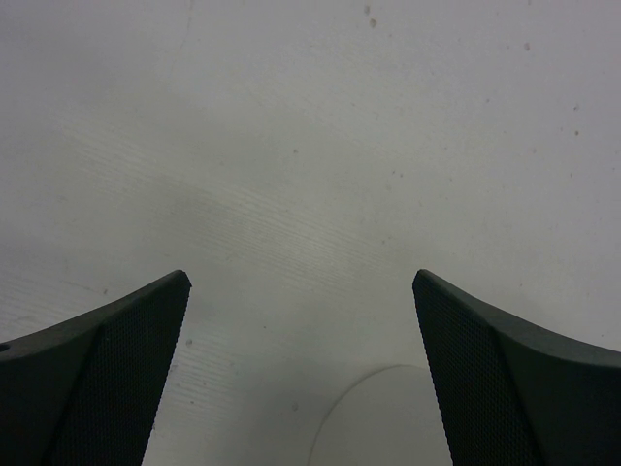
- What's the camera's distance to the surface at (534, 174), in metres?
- Approx. 0.375 m.
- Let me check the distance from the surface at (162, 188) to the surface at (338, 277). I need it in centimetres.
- Approx. 14.0 cm.
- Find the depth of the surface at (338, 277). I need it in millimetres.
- Approx. 291 mm.
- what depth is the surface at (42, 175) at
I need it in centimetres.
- Approx. 22.0 cm.
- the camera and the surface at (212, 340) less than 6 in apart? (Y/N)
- N.
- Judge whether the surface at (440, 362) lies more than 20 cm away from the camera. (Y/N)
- N.
